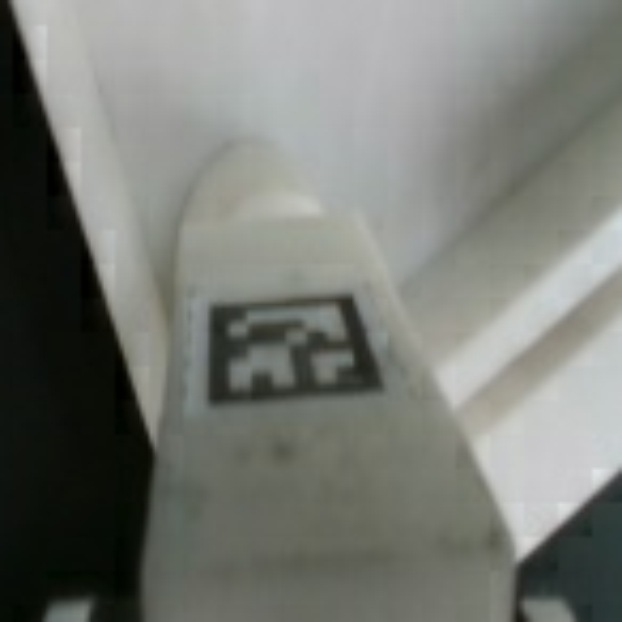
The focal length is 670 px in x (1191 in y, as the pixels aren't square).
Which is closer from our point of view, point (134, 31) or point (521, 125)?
point (134, 31)

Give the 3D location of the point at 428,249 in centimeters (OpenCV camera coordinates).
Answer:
(2.9, -0.9, 17.0)

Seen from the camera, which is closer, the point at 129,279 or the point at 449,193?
the point at 129,279

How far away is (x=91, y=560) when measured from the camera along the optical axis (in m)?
0.16

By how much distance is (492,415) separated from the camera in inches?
5.74

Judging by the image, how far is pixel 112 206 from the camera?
0.410 feet

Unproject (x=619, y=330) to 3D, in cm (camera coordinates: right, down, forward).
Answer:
(6.5, 0.2, 14.9)

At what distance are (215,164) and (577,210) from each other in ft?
0.27

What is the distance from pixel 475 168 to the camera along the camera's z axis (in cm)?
16.9

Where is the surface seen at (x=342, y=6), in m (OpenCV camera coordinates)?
(0.007, -0.039, 0.153)

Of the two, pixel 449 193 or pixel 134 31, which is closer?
pixel 134 31

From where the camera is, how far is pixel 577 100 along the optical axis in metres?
0.17

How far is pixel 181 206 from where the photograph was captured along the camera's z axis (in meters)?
0.15

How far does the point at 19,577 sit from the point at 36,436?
0.02 meters

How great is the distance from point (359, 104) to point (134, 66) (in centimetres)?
5.2

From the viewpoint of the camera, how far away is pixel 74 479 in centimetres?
15.2

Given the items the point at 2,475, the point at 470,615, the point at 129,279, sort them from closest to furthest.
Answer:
the point at 470,615, the point at 129,279, the point at 2,475

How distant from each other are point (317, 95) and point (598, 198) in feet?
0.21

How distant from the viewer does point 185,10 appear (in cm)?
14.4

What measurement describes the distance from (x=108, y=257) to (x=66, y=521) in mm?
49

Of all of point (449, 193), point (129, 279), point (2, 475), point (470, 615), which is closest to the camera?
point (470, 615)

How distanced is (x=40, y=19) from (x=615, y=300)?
0.12 metres

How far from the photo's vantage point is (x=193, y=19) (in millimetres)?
145
